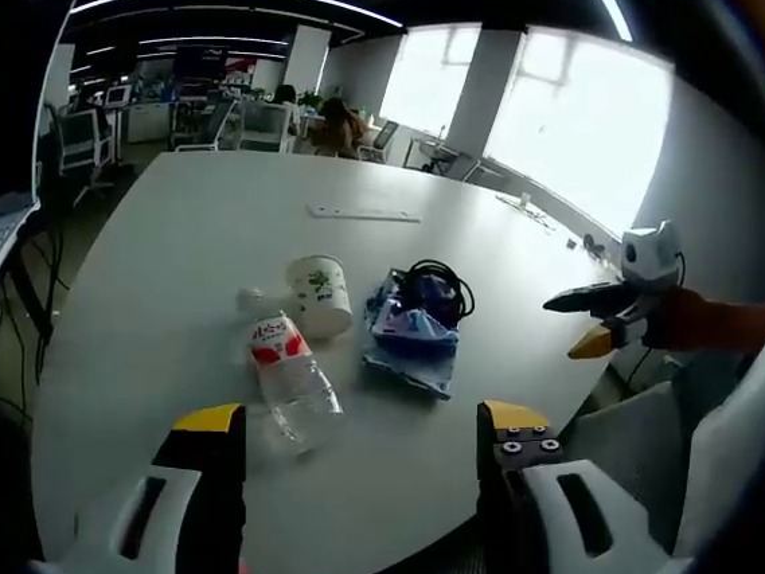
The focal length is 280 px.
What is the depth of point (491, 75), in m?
2.276
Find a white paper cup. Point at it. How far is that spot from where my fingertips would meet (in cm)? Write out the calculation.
Where the fingertips would meet: at (356, 393), depth ≈ 12.4 cm
White paper cup: at (316, 276), depth ≈ 30.8 cm
Ahead = object depth − fingertip depth = 30.8 − 12.4 = 18.4 cm
Right of the fingertips ≈ -4.7 cm
Down from the fingertips ≈ -5.9 cm
Distance = √(ahead² + right² + down²) = √(18.4² + (-4.7)² + (-5.9)²) = 19.9 cm
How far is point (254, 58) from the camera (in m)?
4.159
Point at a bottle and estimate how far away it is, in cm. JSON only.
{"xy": [297, 393], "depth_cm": 20.5}
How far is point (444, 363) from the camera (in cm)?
31.7
